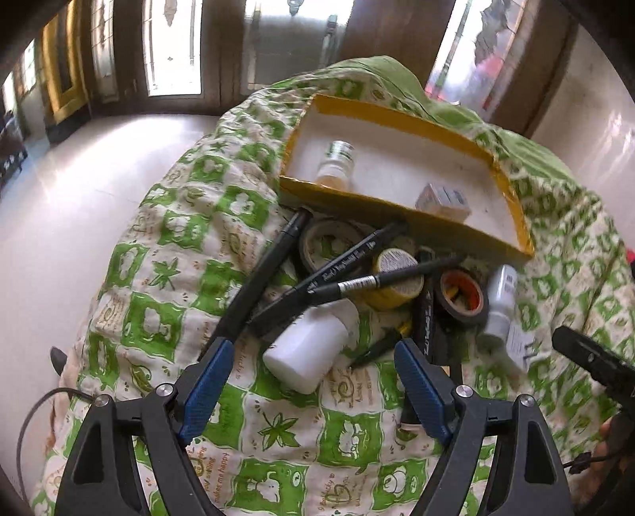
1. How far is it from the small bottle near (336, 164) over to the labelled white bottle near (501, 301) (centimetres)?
19.5
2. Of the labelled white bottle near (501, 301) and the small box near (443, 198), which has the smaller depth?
labelled white bottle
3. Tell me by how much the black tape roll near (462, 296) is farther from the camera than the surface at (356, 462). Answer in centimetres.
8.3
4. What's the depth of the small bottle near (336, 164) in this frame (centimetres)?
20.4
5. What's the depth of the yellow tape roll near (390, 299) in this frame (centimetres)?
16.6
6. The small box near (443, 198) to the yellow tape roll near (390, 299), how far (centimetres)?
12.3
